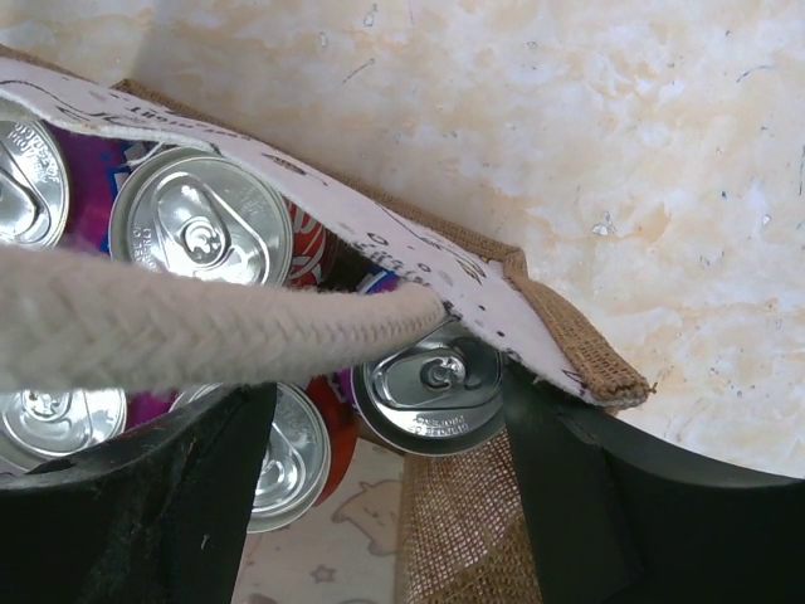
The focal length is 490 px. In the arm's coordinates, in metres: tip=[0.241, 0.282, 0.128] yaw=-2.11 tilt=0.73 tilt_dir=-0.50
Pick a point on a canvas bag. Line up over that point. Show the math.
Canvas bag: at (468, 554)
Going straight down, the gripper lands at: (390, 372)
Gap right in the picture: about 0.024 m
Gap up in the picture: about -0.056 m
Picture right, in the arm's axes = (cos(yaw), sin(yaw)) = (cos(-2.11), sin(-2.11)) = (-0.513, -0.858)
Picture up, in the arm's axes = (-sin(yaw), cos(yaw)) = (0.858, -0.513)
Move = gap right * picture right + gap up * picture up = 0.024 * (-0.513, -0.858) + (-0.056) * (0.858, -0.513) = (-0.060, 0.008) m
Goal = tip + move = (0.241, 0.282) + (-0.060, 0.008) = (0.181, 0.290) m
Distance to move = sqrt((-0.060)^2 + 0.008^2) = 0.061 m
Lined up before moving (within 0.02 m)? 0.061 >= 0.02, so no
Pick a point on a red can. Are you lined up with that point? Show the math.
Red can: at (311, 261)
Going straight down, the gripper lands at: (390, 372)
Gap right in the picture: about -0.025 m
Gap up in the picture: about 0.033 m
Picture right, in the arm's axes = (cos(yaw), sin(yaw)) = (cos(-2.11), sin(-2.11)) = (-0.513, -0.858)
Picture up, in the arm's axes = (-sin(yaw), cos(yaw)) = (0.858, -0.513)
Move = gap right * picture right + gap up * picture up = -0.025 * (-0.513, -0.858) + 0.033 * (0.858, -0.513) = (0.041, 0.005) m
Goal = tip + move = (0.241, 0.282) + (0.041, 0.005) = (0.282, 0.287) m
Distance to move = sqrt(0.041^2 + 0.005^2) = 0.041 m
Lined up (within 0.02 m)? 0.041 >= 0.02, so no
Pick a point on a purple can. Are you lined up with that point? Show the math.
Purple can: at (98, 162)
Going straight down, the gripper lands at: (390, 372)
Gap right in the picture: about -0.089 m
Gap up in the picture: about 0.062 m
Picture right, in the arm's axes = (cos(yaw), sin(yaw)) = (cos(-2.11), sin(-2.11)) = (-0.513, -0.858)
Picture up, in the arm's axes = (-sin(yaw), cos(yaw)) = (0.858, -0.513)
Move = gap right * picture right + gap up * picture up = -0.089 * (-0.513, -0.858) + 0.062 * (0.858, -0.513) = (0.099, 0.045) m
Goal = tip + move = (0.241, 0.282) + (0.099, 0.045) = (0.340, 0.327) m
Distance to move = sqrt(0.099^2 + 0.045^2) = 0.109 m
Lined up (within 0.02 m)? 0.109 >= 0.02, so no
